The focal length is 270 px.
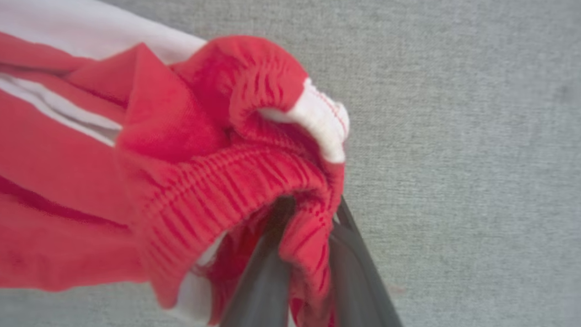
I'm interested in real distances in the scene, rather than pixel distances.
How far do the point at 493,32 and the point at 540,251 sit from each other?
105 mm

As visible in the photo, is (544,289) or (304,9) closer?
(304,9)

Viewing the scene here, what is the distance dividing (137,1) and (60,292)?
13.8cm

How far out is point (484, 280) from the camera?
12.6cm

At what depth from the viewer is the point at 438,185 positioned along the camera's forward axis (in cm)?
11.7

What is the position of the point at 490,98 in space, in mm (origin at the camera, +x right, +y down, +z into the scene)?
(85, -28, 112)

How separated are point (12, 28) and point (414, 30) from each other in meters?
0.161

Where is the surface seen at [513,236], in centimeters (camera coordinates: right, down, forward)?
(10.5, 3.5, 12.2)

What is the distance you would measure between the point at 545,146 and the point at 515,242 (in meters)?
0.046

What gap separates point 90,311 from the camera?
0.131 m

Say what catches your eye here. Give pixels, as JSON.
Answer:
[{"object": "shorts", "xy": [57, 196]}, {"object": "ribbed waistband", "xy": [223, 196]}]

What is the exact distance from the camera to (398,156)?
114mm

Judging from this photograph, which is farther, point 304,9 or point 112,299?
point 112,299

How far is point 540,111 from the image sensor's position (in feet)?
0.371

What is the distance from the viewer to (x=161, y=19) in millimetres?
107

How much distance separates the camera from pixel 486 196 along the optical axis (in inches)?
4.67

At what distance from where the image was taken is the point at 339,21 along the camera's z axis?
4.21 inches
